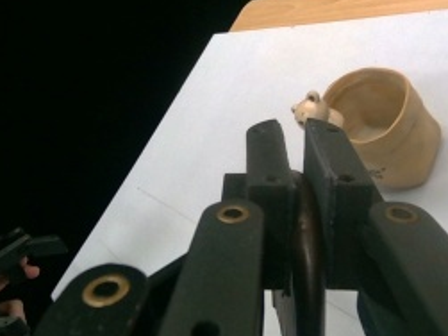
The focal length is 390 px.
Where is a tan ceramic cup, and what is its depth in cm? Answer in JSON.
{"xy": [391, 129], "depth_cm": 25.8}
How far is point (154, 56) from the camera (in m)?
1.272
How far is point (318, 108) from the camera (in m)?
0.283
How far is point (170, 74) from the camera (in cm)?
131.5
